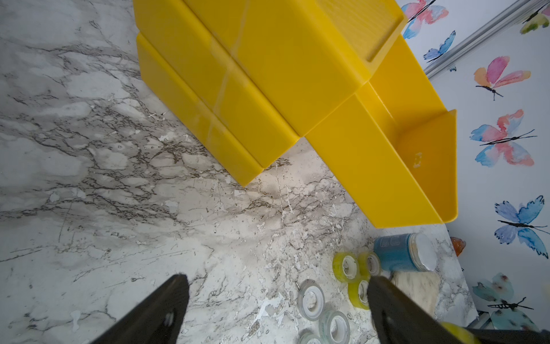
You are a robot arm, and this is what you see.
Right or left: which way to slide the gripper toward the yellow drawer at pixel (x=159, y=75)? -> left
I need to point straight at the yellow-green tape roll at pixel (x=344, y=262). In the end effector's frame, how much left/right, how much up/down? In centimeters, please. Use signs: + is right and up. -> 12.3, -20.4
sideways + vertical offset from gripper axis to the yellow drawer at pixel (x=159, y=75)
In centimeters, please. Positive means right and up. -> -14.3, 8.3
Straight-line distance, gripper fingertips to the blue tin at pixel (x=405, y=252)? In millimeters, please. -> 353
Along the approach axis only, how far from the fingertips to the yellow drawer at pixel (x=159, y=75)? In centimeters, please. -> 19.8
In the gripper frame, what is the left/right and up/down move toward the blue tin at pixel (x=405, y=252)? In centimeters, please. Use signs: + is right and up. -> 23.2, -18.6
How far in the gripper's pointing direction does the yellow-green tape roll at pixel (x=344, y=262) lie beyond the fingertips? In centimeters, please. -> 18.5
